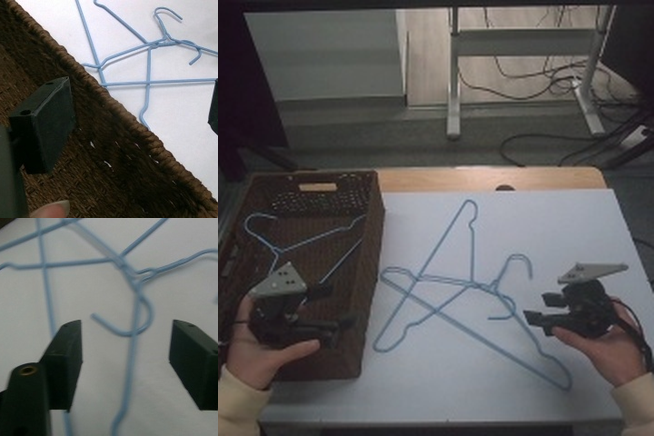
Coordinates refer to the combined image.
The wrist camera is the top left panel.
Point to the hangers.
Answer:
[193, 81]

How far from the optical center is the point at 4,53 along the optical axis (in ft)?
0.99

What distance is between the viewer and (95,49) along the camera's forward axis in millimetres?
330

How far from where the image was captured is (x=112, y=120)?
140 millimetres

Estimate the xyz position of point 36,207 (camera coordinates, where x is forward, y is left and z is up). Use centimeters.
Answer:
(19.7, 6.9, -9.5)

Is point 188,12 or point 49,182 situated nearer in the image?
point 49,182

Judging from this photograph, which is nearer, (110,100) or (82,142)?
(110,100)

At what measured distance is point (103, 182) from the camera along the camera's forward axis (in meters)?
0.21

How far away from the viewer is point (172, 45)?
0.35 m

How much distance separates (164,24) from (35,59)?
0.28 metres

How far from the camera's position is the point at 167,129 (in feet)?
0.86

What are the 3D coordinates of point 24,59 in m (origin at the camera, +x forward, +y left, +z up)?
(0.258, 0.103, 0.062)

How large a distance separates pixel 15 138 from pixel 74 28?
1.035 feet

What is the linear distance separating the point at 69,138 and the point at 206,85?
231 millimetres

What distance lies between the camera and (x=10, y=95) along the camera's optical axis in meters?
0.27

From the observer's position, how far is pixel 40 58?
19.6 centimetres

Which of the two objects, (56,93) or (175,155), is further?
(175,155)

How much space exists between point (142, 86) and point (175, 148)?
10.5 centimetres
